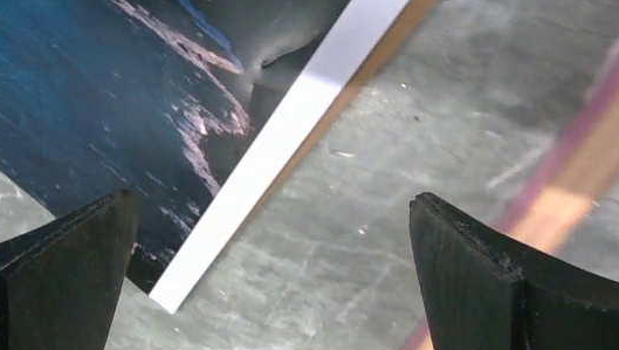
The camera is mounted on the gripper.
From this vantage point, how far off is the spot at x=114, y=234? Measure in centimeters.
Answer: 12.9 centimeters.
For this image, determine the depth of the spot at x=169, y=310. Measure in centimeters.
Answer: 29.2 centimeters.
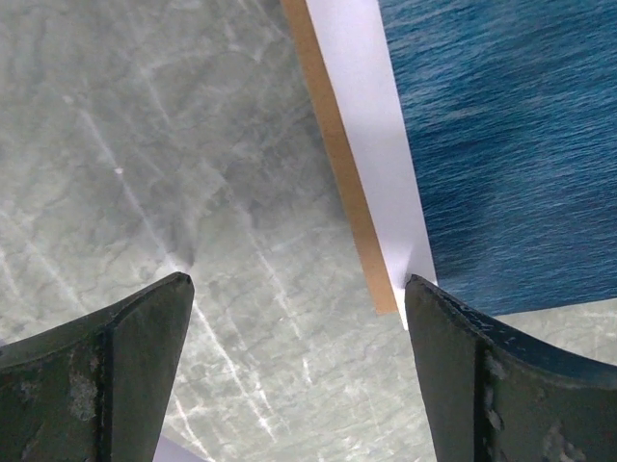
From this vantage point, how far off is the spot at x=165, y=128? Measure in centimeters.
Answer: 12.8 centimeters.
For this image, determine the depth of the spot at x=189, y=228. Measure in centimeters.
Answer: 15.0 centimeters.
